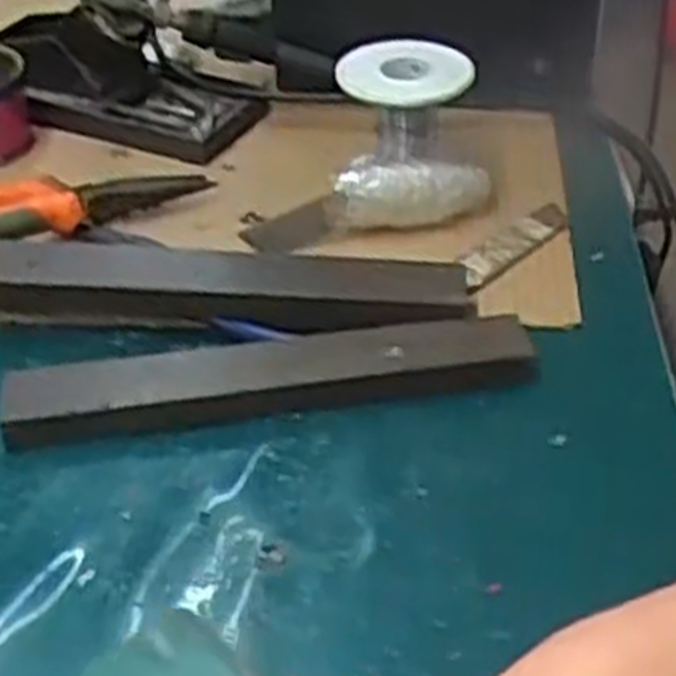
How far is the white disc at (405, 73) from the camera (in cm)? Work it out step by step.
Opposite edges: (334, 73), (476, 73)
True size ≈ 7.0 cm
Apparent size = 476 − 334 = 142 px
Focal length ≈ 1200 px
Depth = focal length × true size / apparent size = 1200 × 7.0 / 142 = 59.2 cm
